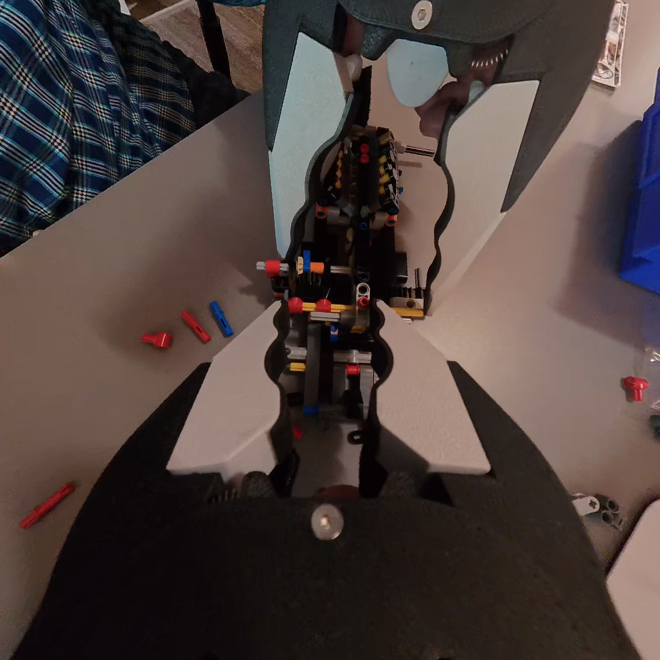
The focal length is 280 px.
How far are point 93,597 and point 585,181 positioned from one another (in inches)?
13.92

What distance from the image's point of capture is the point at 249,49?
4.344ft

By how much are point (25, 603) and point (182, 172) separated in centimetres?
25.5

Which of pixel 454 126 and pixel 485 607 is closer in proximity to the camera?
pixel 485 607

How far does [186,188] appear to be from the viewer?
19.8cm

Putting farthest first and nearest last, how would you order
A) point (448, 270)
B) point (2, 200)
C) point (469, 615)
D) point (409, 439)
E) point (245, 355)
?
1. point (2, 200)
2. point (448, 270)
3. point (245, 355)
4. point (409, 439)
5. point (469, 615)

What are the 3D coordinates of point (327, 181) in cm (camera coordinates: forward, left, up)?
(17.4, 0.2, 9.3)

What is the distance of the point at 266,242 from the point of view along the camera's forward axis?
192 mm

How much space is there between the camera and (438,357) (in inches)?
3.73

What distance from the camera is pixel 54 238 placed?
0.179m

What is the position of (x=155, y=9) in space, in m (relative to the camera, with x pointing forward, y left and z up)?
(1.354, 0.851, 1.567)

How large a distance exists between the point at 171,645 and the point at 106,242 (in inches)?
8.48

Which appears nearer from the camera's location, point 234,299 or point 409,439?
point 409,439

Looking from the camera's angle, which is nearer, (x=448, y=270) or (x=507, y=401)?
(x=448, y=270)

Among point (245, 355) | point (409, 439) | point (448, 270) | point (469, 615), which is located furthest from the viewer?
point (448, 270)

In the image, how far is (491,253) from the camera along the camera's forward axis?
205mm

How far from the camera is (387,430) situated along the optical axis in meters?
0.070

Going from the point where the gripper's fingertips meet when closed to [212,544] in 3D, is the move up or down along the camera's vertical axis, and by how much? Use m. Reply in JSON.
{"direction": "down", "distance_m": 0.051}

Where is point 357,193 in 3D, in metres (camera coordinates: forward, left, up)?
(0.171, -0.017, 0.084)

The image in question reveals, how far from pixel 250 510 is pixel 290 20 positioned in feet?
0.484

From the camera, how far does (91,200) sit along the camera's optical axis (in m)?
0.189

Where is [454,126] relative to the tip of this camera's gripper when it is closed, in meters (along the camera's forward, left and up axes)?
(-0.053, -0.044, 0.058)

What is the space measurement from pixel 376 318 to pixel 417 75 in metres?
0.099

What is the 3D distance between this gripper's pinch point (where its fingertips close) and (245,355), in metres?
0.069

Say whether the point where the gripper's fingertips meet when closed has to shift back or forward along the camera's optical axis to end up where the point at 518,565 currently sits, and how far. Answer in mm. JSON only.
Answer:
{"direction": "back", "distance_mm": 108}

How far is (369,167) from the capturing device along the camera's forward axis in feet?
0.569

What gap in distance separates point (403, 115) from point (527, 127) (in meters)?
0.181
